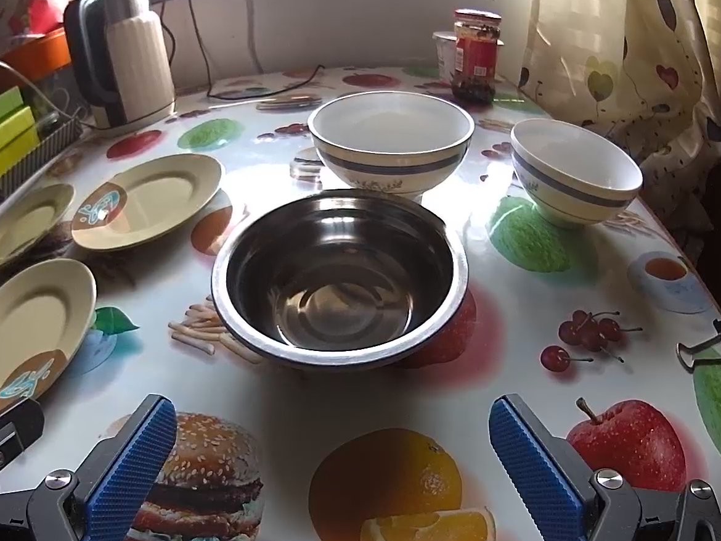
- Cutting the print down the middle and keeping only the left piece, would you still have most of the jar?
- no
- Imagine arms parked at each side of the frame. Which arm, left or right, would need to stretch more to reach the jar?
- left
